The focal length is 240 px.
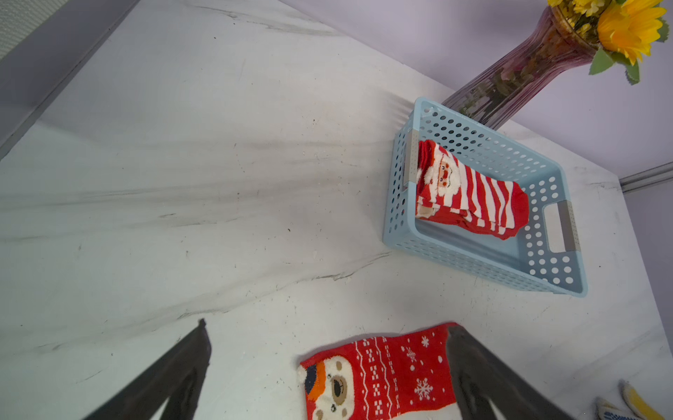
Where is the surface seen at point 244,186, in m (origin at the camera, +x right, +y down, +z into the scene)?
(-0.114, -0.025, 0.313)

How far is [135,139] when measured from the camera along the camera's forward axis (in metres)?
0.290

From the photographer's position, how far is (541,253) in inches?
15.37

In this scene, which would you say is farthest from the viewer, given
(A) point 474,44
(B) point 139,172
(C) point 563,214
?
(A) point 474,44

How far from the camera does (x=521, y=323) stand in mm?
381

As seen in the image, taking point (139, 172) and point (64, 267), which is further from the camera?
point (139, 172)

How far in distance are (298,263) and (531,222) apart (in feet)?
1.374

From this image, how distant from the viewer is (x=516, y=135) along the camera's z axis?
54.8 cm

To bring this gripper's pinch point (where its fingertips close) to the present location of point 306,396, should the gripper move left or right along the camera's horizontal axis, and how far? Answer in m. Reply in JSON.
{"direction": "left", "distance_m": 0.026}

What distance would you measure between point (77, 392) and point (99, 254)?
0.375 ft

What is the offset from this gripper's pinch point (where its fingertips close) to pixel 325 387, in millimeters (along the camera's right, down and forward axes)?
(-7, 133, 160)

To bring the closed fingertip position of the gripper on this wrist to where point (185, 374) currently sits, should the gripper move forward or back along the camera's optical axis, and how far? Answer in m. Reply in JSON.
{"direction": "back", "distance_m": 0.020}

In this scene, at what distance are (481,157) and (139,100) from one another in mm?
534

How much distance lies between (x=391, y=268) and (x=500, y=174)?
296 millimetres

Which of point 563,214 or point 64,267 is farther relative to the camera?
point 563,214

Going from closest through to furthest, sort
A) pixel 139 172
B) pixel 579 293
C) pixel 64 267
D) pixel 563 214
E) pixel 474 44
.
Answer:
pixel 64 267
pixel 139 172
pixel 579 293
pixel 563 214
pixel 474 44

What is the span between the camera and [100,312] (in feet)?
0.751

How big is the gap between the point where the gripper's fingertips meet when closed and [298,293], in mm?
206

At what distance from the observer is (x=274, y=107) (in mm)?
367

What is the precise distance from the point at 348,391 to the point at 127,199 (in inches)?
12.57

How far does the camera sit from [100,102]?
0.292 m

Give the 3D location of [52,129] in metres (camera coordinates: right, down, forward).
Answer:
(-0.316, -0.082, 0.266)

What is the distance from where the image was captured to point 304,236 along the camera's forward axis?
0.316m

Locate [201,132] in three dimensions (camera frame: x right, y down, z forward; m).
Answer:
(-0.175, -0.094, 0.319)

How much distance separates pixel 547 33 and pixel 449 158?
0.169 metres

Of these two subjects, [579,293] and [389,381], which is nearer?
[389,381]

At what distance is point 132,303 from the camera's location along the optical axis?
0.238m
